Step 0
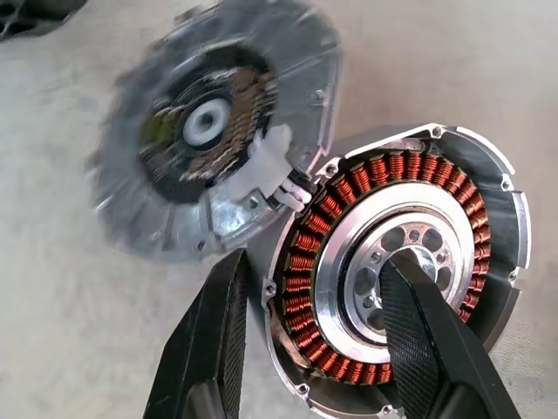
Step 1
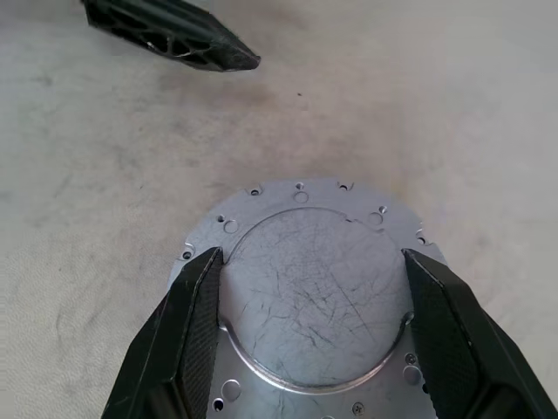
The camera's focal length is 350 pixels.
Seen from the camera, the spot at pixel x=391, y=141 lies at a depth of 17 centimeters.
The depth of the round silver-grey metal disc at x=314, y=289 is 10 centimeters.
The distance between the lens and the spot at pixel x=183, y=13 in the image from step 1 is 15 centimeters.
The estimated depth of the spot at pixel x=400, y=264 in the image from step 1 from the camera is 10 centimeters.
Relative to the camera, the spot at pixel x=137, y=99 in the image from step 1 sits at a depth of 17 centimeters.
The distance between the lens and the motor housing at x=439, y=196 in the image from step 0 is 10 centimeters.
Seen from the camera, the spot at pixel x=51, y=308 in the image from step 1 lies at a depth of 12 centimeters.
